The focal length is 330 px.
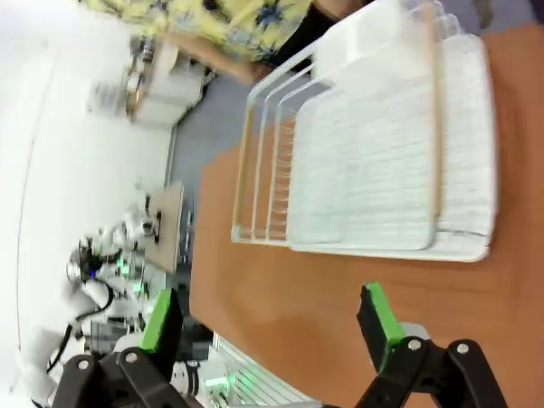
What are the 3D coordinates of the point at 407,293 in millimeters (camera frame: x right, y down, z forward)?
(194, 127, 429)

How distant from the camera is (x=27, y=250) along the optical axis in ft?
12.568

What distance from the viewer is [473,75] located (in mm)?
367

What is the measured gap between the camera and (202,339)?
2.588m

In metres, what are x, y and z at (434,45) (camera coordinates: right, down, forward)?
(0.167, -0.166, 0.284)

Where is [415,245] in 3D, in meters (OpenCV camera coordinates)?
(0.203, 0.058, 0.430)

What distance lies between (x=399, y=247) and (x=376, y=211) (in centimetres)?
7.6

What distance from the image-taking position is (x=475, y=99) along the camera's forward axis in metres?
0.366

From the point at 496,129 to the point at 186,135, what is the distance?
4923 mm

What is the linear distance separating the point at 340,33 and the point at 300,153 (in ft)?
1.080

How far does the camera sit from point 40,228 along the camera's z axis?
3.976m

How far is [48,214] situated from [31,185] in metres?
0.530

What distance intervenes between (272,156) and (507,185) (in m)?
0.584

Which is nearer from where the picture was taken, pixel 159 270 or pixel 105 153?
pixel 159 270

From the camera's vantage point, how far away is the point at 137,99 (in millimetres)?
4369

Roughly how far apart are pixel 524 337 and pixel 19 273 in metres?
5.351

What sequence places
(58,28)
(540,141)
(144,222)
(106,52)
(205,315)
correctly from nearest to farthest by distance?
(540,141) < (205,315) < (144,222) < (58,28) < (106,52)

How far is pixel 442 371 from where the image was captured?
10.2 centimetres

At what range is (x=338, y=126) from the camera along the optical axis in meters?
0.618

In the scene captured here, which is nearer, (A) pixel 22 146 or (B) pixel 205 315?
(B) pixel 205 315

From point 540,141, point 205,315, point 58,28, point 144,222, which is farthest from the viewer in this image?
point 58,28

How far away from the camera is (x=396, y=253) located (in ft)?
1.453
